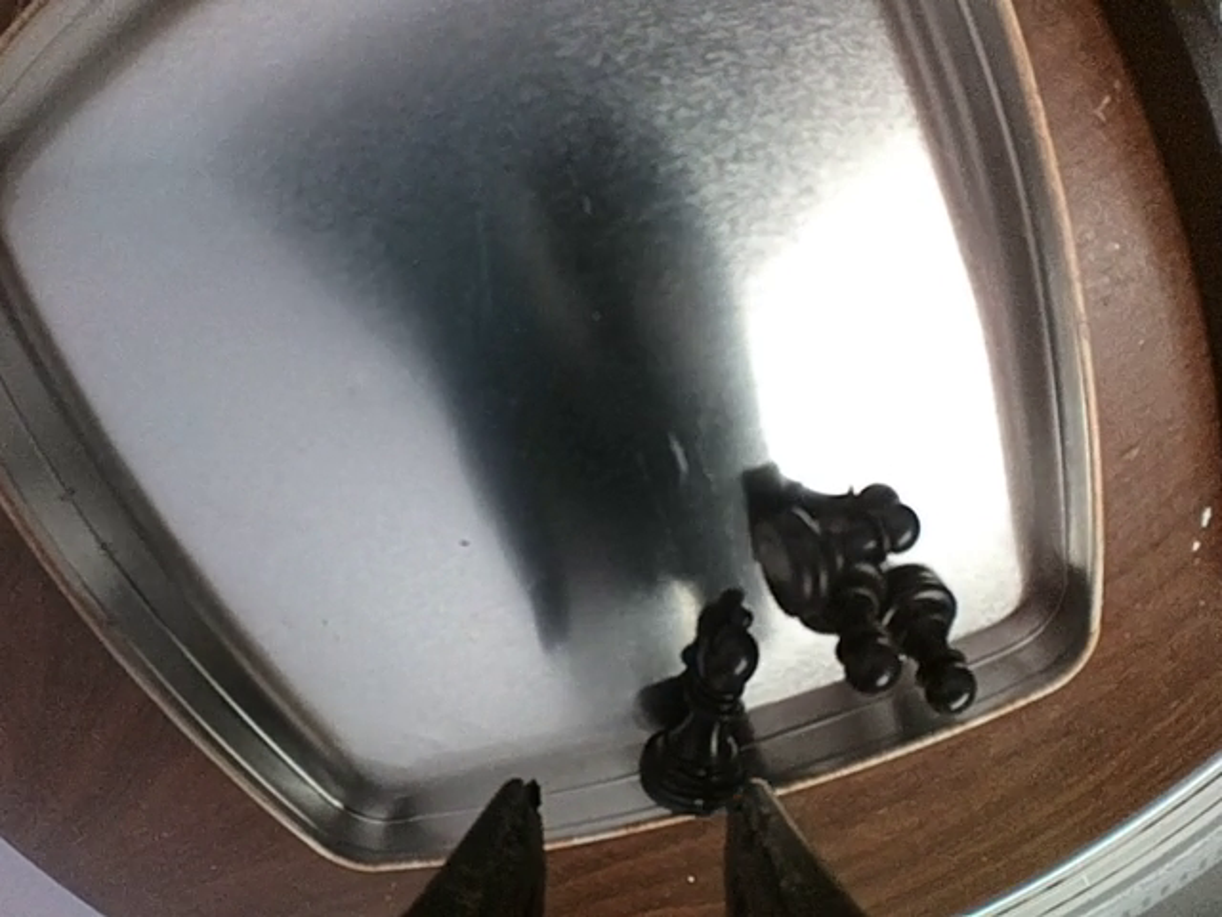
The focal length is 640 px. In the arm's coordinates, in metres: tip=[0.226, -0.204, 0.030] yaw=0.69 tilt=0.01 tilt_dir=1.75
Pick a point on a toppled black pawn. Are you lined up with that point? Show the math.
Toppled black pawn: pixel (694, 772)
Going straight down, the gripper lands at: (634, 712)
Error right in the image: about 0.010 m
Error up in the image: about 0.002 m
Image right, in the arm's axes = (cos(yaw), sin(yaw)) = (cos(0.69), sin(0.69)) = (0.771, 0.637)
Image up, in the arm's axes = (-sin(yaw), cos(yaw)) = (-0.637, 0.771)
Move = error right * image right + error up * image up = 0.010 * (0.771, 0.637) + 0.002 * (-0.637, 0.771) = (0.006, 0.008) m
New position = tip + move = (0.226, -0.204) + (0.006, 0.008) = (0.232, -0.196) m
Distance to move = sqrt(0.006^2 + 0.008^2) = 0.010 m
Lined up (within 0.02 m)? 0.010 < 0.02, so yes
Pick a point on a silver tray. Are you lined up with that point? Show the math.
Silver tray: pixel (417, 314)
Going straight down, the gripper lands at: (634, 712)
Error right in the image: about -0.029 m
Error up in the image: about 0.073 m
Image right, in the arm's axes = (cos(yaw), sin(yaw)) = (cos(0.69), sin(0.69)) = (0.771, 0.637)
Image up, in the arm's axes = (-sin(yaw), cos(yaw)) = (-0.637, 0.771)
Move = error right * image right + error up * image up = -0.029 * (0.771, 0.637) + 0.073 * (-0.637, 0.771) = (-0.069, 0.038) m
New position = tip + move = (0.226, -0.204) + (-0.069, 0.038) = (0.157, -0.166) m
Distance to move = sqrt((-0.069)^2 + 0.038^2) = 0.079 m
Lined up (within 0.02 m)? 0.079 >= 0.02, so no
